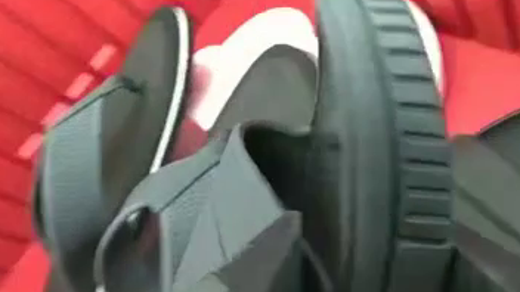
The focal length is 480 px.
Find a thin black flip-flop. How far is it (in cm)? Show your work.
Pixel: (105, 143)
Endpoints: (49, 249), (179, 9)
Size in the image = sqrt((179 - 49)^2 + (249 - 9)^2) = 273 px
Real size: about 16.2 cm
Depth = focal length * real size / size in the image = 480 * 16.2 / 273 = 28.5 cm
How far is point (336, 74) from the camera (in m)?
0.086
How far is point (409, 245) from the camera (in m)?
0.078
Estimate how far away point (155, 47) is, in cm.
30.7
